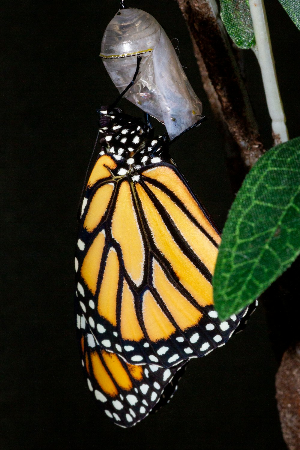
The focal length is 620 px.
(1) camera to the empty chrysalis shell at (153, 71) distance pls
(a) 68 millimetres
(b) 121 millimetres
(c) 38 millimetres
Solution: b
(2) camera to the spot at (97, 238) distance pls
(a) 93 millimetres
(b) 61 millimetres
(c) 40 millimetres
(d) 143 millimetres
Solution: d
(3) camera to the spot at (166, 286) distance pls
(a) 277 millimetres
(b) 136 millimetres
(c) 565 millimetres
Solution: b
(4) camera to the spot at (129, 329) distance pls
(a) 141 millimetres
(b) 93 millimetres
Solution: a
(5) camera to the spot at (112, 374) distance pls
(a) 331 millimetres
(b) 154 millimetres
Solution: b
